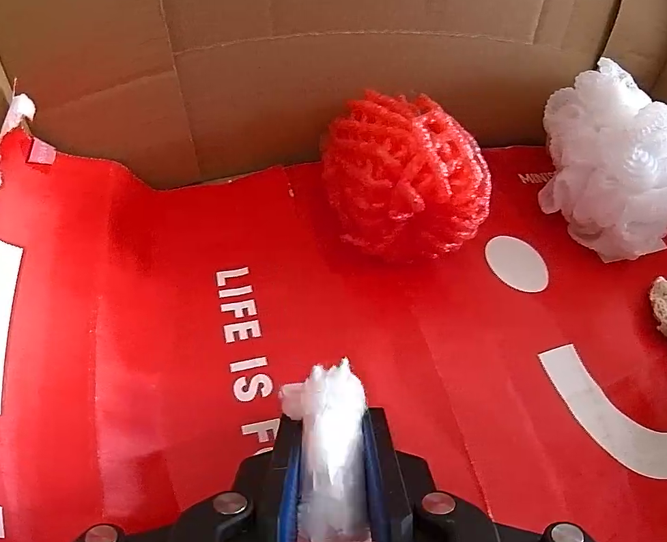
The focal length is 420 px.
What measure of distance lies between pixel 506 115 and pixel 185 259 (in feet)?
0.58

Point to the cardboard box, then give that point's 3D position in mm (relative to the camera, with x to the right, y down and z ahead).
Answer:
[115,302], at (-76, 9, 133)

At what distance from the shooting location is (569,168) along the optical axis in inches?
6.28

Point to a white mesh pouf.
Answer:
(613, 173)

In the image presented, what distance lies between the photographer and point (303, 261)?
166mm

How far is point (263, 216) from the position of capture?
17.9cm

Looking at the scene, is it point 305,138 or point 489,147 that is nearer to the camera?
point 305,138

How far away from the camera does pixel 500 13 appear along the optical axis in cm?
15.3

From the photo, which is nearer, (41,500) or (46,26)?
(41,500)

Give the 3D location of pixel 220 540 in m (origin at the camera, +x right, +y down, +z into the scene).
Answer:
(-0.019, 0.045, 0.059)

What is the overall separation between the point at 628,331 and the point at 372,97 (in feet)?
0.49

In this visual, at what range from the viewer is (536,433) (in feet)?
0.41

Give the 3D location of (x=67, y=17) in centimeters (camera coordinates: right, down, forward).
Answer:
(-9.4, -9.5, 10.9)

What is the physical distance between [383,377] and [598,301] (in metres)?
0.11

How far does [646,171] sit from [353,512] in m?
0.17

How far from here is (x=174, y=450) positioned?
0.12 m

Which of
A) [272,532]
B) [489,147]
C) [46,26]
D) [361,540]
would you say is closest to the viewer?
[272,532]

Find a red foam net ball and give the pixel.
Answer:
(405,175)

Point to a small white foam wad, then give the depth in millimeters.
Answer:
(330, 461), 91 millimeters

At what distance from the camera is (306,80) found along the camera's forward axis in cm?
16.5

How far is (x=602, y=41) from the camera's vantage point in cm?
16.9
